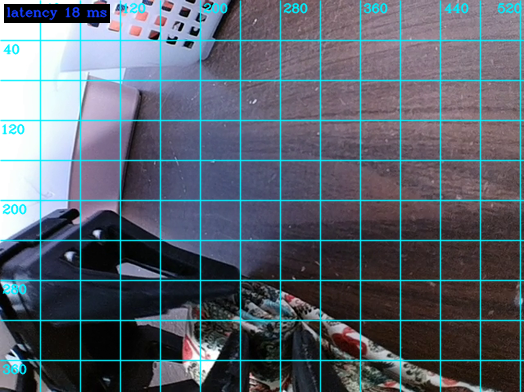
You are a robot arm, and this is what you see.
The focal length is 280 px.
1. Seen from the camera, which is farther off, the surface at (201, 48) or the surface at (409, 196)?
the surface at (201, 48)
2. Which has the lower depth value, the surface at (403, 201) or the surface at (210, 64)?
the surface at (403, 201)
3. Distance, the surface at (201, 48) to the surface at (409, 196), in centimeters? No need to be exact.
17 centimetres
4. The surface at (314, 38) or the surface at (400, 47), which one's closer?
the surface at (400, 47)
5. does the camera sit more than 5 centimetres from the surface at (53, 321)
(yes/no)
yes
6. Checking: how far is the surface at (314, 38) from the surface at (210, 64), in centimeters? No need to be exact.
10 centimetres
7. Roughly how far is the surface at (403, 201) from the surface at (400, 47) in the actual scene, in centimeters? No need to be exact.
5 centimetres
